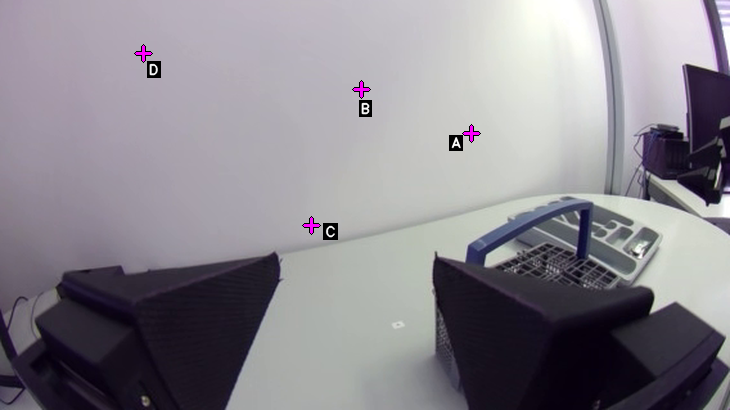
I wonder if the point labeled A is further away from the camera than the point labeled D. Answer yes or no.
Yes.

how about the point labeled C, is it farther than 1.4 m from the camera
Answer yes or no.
No.

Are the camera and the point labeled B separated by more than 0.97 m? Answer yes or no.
No.

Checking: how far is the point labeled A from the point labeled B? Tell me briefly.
Close to 0.368 m.

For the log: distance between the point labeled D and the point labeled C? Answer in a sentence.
I'd say 0.667 m.

